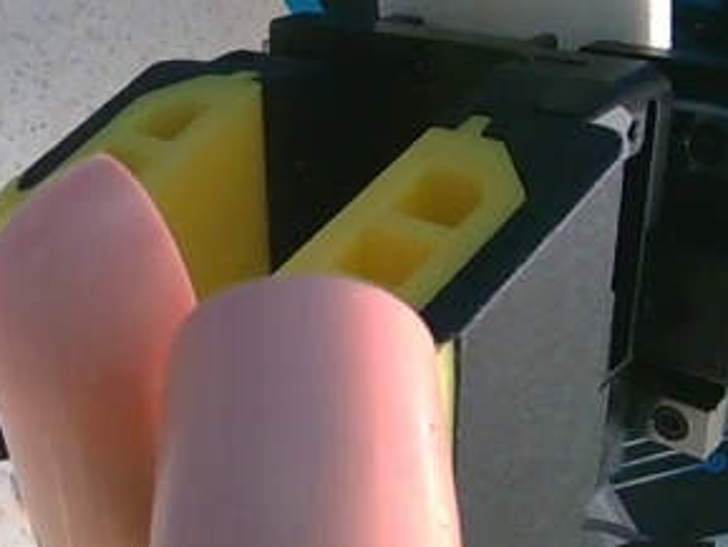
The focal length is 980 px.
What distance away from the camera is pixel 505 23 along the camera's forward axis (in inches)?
6.67

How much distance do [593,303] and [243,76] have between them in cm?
6.5

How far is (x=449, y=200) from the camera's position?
0.120 metres

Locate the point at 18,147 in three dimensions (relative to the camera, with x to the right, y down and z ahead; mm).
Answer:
(-141, -51, 391)

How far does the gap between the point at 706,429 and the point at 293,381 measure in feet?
0.351

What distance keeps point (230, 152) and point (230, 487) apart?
0.296ft

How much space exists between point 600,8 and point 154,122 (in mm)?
74

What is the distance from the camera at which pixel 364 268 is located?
0.114 meters

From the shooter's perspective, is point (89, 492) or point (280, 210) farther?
point (280, 210)

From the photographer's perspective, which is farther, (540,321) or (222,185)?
(222,185)

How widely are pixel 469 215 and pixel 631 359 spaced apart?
0.047m

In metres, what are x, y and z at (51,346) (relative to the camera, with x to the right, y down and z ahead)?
(-0.026, 0.006, 0.080)

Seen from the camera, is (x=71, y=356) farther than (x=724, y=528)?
No

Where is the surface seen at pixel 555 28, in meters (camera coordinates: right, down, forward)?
(0.032, -0.041, 0.166)

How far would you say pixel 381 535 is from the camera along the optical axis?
5.8 cm

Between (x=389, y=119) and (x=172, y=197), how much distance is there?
0.042 meters

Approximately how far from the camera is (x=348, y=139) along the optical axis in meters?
0.165

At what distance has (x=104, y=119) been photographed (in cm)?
14.9

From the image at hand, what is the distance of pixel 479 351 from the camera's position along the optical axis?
0.103 meters

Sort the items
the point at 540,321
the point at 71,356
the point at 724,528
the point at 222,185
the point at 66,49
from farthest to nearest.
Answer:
1. the point at 724,528
2. the point at 66,49
3. the point at 222,185
4. the point at 540,321
5. the point at 71,356

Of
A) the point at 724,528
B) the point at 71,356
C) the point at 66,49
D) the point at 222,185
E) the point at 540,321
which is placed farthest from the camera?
the point at 724,528

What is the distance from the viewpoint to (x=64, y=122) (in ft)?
1.374

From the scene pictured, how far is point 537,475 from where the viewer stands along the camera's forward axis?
124 mm
